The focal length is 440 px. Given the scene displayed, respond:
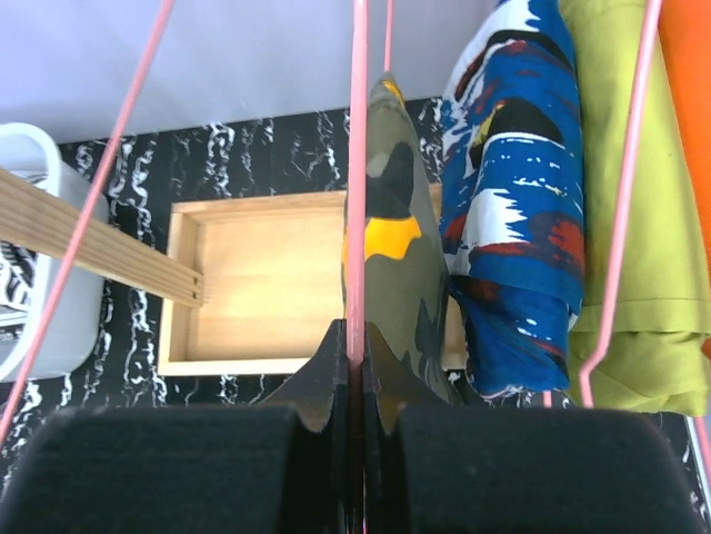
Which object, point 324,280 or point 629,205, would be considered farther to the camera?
point 324,280

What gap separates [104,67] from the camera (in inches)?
22.14

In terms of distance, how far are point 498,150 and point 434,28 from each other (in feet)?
1.209

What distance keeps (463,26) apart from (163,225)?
1.662ft

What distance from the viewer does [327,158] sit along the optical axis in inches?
26.03

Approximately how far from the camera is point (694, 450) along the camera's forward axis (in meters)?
0.505

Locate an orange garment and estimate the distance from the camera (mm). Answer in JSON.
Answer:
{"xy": [689, 111], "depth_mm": 233}

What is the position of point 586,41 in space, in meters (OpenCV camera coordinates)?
(0.139, -0.141, 0.263)

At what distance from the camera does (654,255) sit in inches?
8.35

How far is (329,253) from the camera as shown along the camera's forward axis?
615 millimetres

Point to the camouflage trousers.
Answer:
(400, 256)

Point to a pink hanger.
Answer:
(358, 167)

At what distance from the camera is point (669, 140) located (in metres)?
0.223

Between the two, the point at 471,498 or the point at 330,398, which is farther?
the point at 330,398

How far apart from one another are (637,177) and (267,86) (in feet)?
1.748

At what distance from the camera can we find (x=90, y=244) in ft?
1.317

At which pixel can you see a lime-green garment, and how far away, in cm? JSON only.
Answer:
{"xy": [662, 223], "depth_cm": 21.5}

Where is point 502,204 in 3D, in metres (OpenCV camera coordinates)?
(0.079, -0.037, 0.241)

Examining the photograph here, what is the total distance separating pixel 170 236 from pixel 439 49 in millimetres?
442

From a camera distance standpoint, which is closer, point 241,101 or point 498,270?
point 498,270

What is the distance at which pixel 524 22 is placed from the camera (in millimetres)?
257
